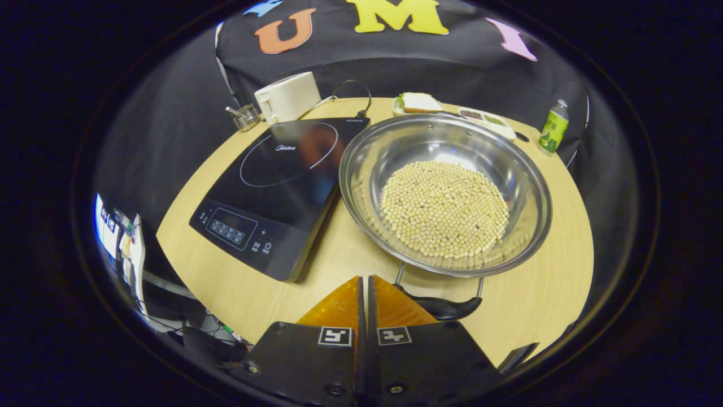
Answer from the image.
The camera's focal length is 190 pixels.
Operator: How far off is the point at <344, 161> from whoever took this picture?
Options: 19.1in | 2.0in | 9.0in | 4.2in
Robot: 9.0in
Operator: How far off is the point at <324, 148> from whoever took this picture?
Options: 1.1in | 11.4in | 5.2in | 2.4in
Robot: 11.4in
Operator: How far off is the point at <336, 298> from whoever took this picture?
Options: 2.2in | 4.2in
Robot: 4.2in
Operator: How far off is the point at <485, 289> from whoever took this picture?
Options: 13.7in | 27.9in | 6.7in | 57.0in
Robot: 6.7in
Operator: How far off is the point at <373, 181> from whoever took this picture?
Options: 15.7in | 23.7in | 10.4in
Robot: 10.4in
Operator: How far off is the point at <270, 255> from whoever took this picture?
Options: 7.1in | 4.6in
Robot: 7.1in
